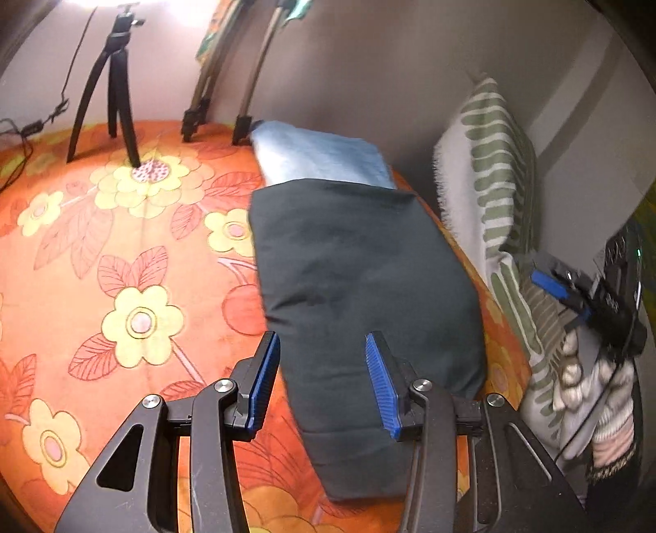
how far is it pixel x=527, y=171 to the folded light blue denim garment located at x=324, y=156
In millimeters, please.
I'd say 720 millimetres.
Is the distance from the camera to the folded light blue denim garment located at x=324, y=156 greater than the distance to pixel x=178, y=148?
yes
Pixel x=282, y=290 is how far from the camera? In millimeters, please.
I'd estimate 190 millimetres.
camera to pixel x=246, y=288 distance pls
In millimeters, please.
Maybe 199 millimetres.
What's the difference between how far pixel x=527, y=171 is and how far pixel x=406, y=114 is from the camera? In millimeters, please.
93 millimetres farther.
How far from the camera would you say pixel x=215, y=188 is? In millimeters, please.
256 millimetres or so.
how far is it pixel x=282, y=290 to pixel x=215, y=188
In millimeters, please.
I'd say 156 millimetres.
